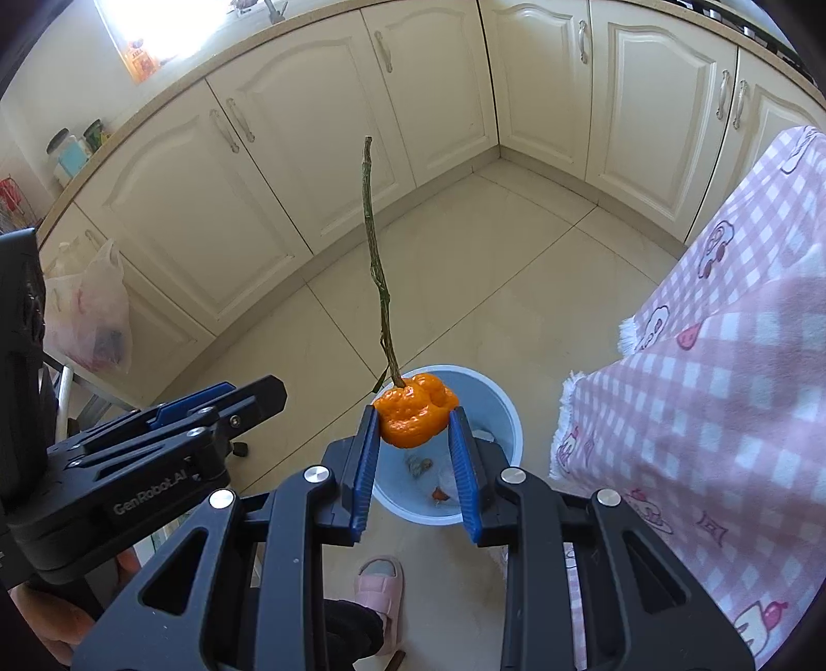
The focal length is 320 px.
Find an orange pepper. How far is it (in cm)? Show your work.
Pixel: (414, 411)
Opposite edges: (397, 386), (432, 436)
Size in the image = √((432 - 397)² + (436 - 386)²) = 61 px
True size ≈ 2.5 cm
Depth = focal length × true size / size in the image = 320 × 2.5 / 61 = 13.1 cm
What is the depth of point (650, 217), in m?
0.757
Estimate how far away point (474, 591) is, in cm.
51.3
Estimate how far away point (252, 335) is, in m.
1.011
